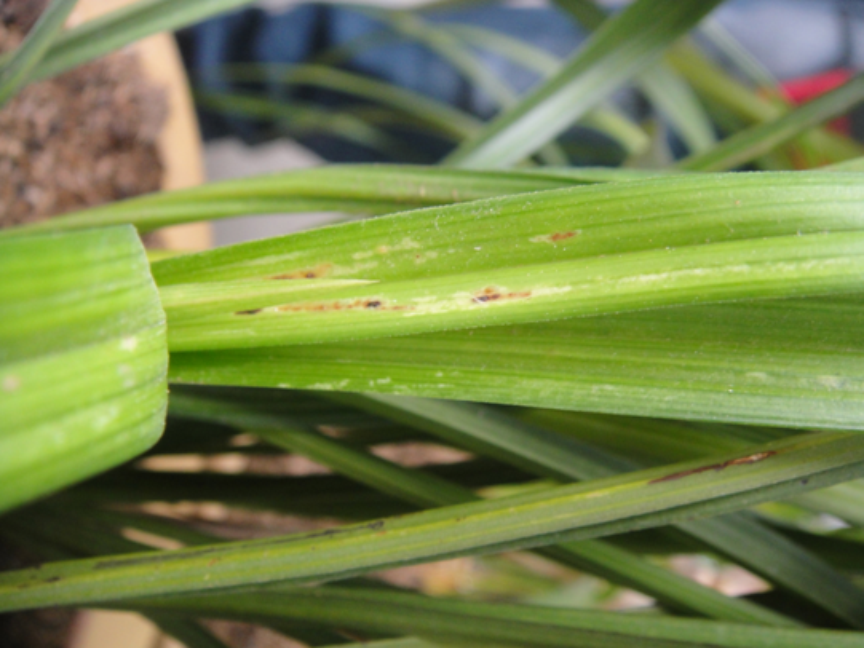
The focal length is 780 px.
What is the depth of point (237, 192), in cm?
13.4
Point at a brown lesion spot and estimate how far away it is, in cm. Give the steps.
Location: (342, 307)
Edges: (277, 307), (412, 307)
Size in the image = 412 − 277 = 135 px
Actual size ≈ 1.5 cm
Distance from the camera = focal length × actual size / size in the image = 780 × 1.5 / 135 = 8.7 cm
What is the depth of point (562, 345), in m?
0.100
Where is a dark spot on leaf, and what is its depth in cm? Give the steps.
Location: (716, 466)
Edges: (649, 482), (775, 452)
Size in the image = √((775 − 649)² + (482 − 452)²) = 130 px
Actual size ≈ 1.8 cm
Distance from the camera = focal length × actual size / size in the image = 780 × 1.8 / 130 = 10.8 cm
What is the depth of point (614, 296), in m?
0.084
